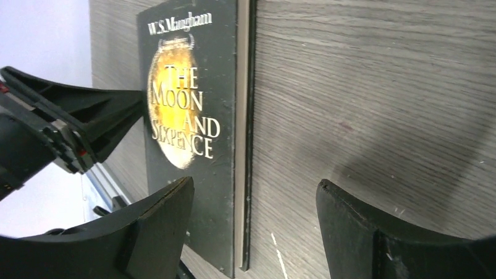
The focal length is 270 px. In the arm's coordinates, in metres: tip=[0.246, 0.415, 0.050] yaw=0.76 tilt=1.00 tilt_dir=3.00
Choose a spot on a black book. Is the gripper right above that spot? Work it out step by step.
Black book: at (195, 33)
Where the gripper would land: (293, 173)
Gap right in the image ≈ -0.075 m
Gap up in the image ≈ 0.097 m
Image right, in the arm's axes = (cos(yaw), sin(yaw)) = (cos(0.76), sin(0.76)) = (0.725, 0.689)
Image up, in the arm's axes = (-sin(yaw), cos(yaw)) = (-0.689, 0.725)
Move = gap right × image right + gap up × image up = -0.075 × (0.725, 0.689) + 0.097 × (-0.689, 0.725) = (-0.121, 0.019) m
Target = tip + move = (0.246, 0.415) + (-0.121, 0.019) = (0.125, 0.434) m
Length of the move = √((-0.121)² + 0.019²) = 0.122 m
Lined up (within 0.02 m)? 0.122 ≥ 0.02, so no
